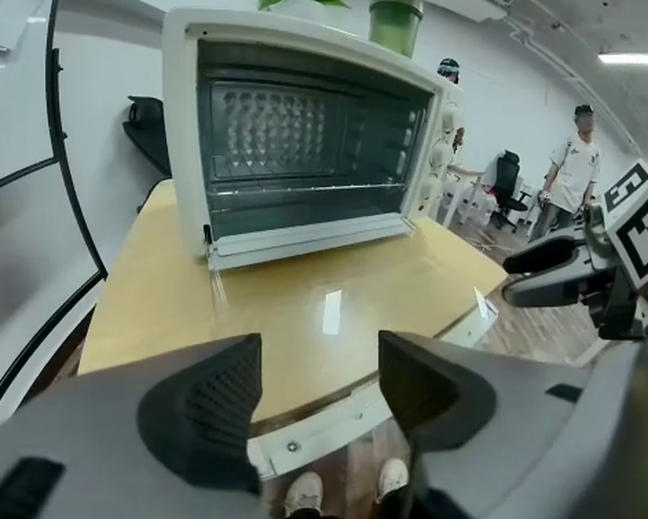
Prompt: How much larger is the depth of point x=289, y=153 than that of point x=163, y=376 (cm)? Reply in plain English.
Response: About 38.0 cm.

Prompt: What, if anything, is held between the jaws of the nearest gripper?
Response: Nothing is held between its jaws.

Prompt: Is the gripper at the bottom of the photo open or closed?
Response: The gripper is open, with a gap between its two jaws.

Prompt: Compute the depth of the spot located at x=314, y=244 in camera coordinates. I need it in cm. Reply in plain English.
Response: Depth: 27.5 cm.

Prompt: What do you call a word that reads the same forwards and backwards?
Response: A palindrome

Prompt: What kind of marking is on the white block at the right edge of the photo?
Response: It has bold black-and-white square marker patterns on its faces.

